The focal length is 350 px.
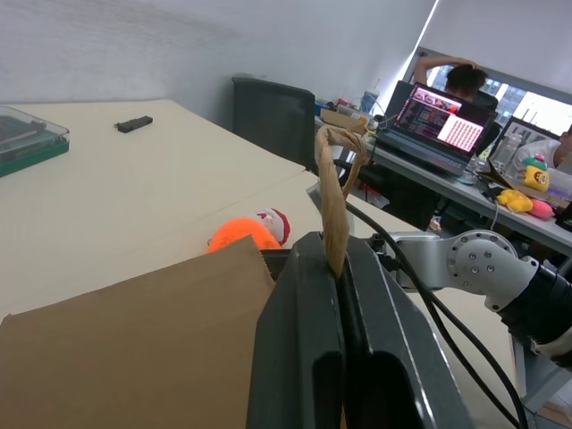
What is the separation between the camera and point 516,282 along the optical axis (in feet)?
0.980

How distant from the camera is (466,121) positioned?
138.9cm

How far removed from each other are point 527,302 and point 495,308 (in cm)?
2.6

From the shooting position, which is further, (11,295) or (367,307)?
(11,295)

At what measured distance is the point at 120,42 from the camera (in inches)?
30.50

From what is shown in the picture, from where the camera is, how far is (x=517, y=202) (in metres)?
1.150

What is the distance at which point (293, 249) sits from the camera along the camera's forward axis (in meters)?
0.080

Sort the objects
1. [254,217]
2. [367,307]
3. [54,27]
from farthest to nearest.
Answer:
[54,27] > [254,217] > [367,307]

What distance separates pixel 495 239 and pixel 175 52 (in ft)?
2.918

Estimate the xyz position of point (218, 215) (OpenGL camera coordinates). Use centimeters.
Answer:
(-10.2, 0.1, -52.3)

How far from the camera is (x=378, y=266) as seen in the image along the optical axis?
0.240 feet

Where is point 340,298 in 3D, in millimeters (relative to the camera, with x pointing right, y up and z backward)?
(10, -16, -69)

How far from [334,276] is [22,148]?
0.528 m

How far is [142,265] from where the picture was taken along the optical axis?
14.84 inches

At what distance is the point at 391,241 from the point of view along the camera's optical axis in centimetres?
31.2

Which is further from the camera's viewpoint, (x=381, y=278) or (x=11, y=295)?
(x=11, y=295)

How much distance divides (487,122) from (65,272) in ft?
4.885

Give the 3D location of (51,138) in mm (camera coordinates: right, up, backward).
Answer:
(-341, 114, -502)

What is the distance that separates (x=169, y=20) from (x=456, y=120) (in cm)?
112.0

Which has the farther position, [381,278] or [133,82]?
[133,82]

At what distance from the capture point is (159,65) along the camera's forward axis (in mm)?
895

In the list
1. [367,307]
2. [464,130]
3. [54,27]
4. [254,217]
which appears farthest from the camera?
[464,130]
